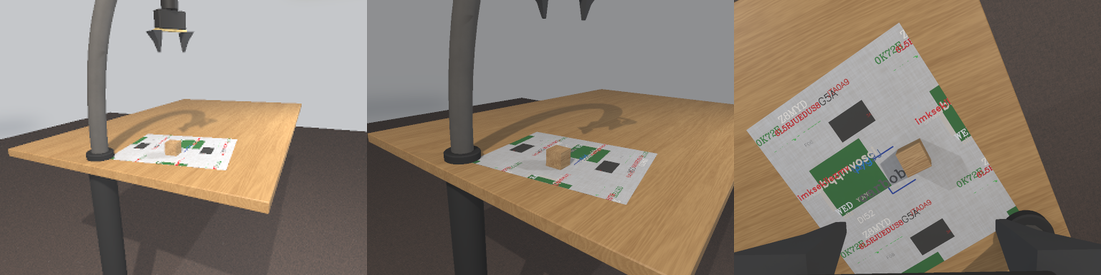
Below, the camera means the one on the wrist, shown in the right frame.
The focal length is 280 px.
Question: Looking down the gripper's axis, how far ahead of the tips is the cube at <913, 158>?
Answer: 281 mm

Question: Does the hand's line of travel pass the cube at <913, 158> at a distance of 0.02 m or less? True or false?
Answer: false

